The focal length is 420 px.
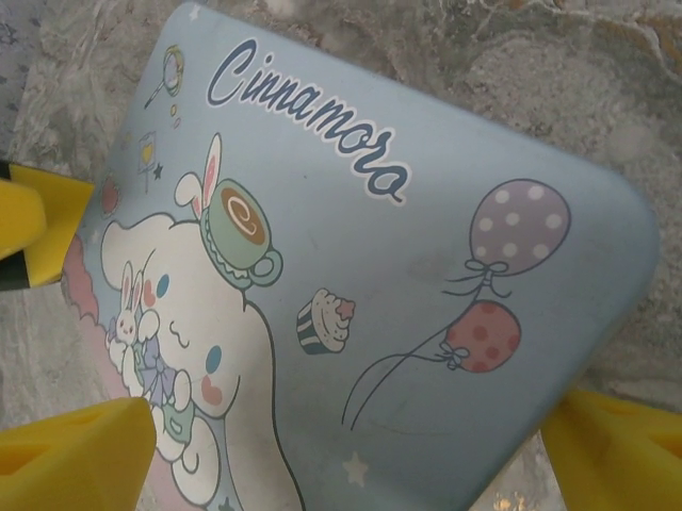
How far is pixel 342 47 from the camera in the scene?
0.669 feet

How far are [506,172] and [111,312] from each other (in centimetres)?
13.7

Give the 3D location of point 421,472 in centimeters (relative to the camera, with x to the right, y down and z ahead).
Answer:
(1.5, 4.1, 7.8)

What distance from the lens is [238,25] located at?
0.416ft

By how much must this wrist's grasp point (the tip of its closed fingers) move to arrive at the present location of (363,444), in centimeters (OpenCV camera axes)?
(0.3, 0.3, -0.8)

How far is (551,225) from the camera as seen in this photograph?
72 mm

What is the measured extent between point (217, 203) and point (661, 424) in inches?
4.41

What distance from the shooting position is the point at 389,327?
8.5 centimetres

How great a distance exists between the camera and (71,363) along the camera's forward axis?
0.320 metres

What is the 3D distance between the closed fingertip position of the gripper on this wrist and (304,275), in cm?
3.3

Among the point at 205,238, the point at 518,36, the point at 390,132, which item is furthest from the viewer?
the point at 518,36

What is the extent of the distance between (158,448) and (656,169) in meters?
0.169

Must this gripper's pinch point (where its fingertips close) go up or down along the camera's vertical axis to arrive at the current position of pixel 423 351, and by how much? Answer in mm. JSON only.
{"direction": "up", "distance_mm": 17}

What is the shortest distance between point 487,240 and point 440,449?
4.0cm

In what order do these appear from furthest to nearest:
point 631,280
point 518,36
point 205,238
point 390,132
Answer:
point 518,36 → point 205,238 → point 390,132 → point 631,280

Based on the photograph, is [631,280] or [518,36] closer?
[631,280]

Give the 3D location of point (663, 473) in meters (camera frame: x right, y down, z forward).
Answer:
(0.047, 0.032, 0.061)

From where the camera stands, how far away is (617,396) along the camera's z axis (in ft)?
0.393

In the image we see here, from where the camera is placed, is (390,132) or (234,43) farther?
(234,43)

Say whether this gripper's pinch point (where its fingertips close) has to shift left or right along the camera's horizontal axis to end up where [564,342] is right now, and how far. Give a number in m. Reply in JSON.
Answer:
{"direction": "right", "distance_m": 0.036}

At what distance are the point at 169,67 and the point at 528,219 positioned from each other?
132 millimetres

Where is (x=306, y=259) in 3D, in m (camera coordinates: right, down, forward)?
(-0.009, 0.001, 0.098)

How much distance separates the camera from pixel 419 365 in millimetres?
81

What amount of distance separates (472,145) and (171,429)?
0.360 feet

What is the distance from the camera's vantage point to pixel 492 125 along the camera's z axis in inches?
3.24

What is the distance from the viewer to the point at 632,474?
0.066m
